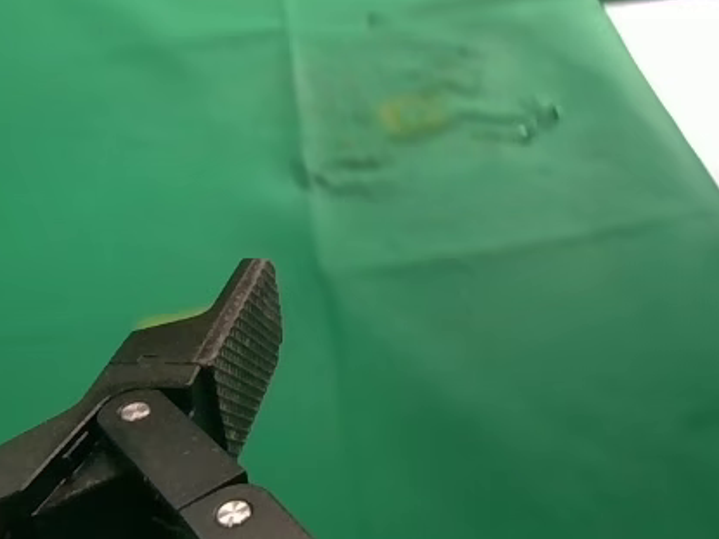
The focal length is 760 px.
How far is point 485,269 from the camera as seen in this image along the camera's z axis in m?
0.428

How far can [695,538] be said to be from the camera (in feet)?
1.035

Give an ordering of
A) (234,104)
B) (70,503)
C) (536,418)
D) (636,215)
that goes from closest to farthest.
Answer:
(70,503), (536,418), (636,215), (234,104)

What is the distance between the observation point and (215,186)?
1.637ft

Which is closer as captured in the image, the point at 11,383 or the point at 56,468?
the point at 56,468

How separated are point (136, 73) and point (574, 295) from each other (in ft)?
1.237

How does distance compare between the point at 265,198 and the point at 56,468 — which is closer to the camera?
the point at 56,468

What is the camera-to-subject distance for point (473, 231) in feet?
1.470

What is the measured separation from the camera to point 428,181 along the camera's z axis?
482 millimetres

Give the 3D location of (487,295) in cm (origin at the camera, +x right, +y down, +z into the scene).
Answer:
(7.2, 1.4, 41.5)

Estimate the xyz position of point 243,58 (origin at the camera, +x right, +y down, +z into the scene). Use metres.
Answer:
(-0.088, -0.164, 0.597)

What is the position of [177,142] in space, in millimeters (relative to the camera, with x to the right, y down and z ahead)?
(-121, -87, 534)

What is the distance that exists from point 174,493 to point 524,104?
0.479m

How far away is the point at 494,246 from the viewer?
17.30 inches

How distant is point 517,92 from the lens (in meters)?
0.536

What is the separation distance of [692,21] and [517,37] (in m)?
0.295

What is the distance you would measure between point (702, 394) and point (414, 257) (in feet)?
0.572

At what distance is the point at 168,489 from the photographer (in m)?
0.092

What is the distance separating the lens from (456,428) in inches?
14.32

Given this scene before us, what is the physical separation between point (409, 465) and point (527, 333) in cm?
9.6

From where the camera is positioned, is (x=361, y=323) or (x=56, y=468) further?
(x=361, y=323)

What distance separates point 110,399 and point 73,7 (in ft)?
2.094

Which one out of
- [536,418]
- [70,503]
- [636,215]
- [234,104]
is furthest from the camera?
[234,104]
